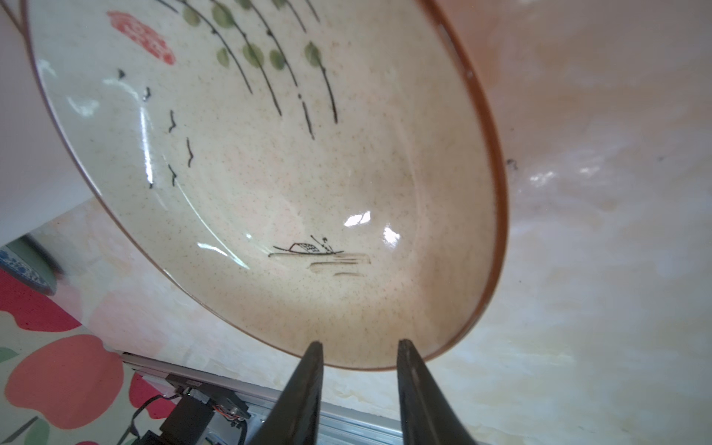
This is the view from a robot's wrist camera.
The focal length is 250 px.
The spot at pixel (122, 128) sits 4.3 inches from the camera.
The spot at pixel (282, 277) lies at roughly 5.8 inches from the camera.
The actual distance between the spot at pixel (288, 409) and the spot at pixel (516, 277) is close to 3.9 inches.
